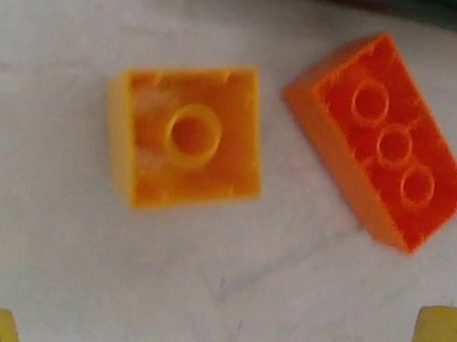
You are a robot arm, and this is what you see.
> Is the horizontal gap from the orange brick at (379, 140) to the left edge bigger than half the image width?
yes
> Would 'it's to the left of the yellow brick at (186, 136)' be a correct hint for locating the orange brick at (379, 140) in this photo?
no
